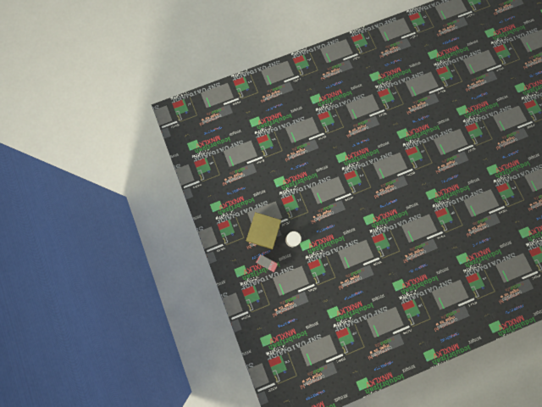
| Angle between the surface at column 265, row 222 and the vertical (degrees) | 90° |
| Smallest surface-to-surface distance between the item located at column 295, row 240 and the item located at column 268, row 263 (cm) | 5.0 cm |
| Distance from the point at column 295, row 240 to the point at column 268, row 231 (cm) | 6.5 cm |
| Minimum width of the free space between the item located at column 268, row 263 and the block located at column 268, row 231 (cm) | 2.0 cm |
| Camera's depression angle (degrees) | 81° |
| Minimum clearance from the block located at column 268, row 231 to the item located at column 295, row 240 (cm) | 2.3 cm |
